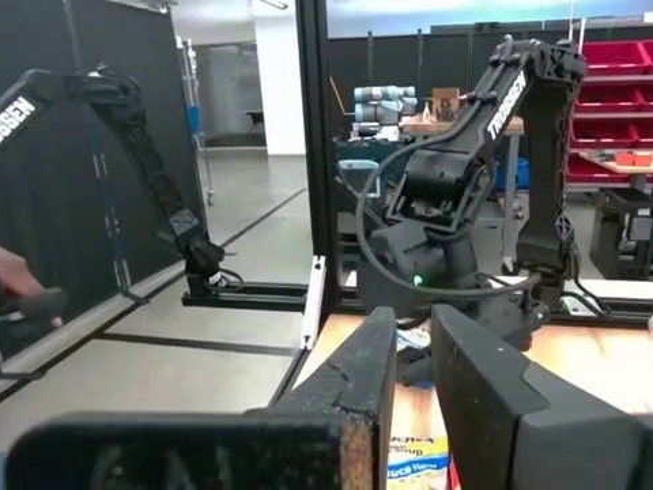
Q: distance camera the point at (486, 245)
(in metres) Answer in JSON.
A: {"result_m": 3.1}
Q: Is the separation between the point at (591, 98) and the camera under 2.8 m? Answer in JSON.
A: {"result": false}
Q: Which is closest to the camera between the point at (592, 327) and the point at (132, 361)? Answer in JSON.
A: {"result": "point at (592, 327)"}
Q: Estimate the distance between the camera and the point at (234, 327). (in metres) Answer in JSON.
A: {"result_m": 2.5}
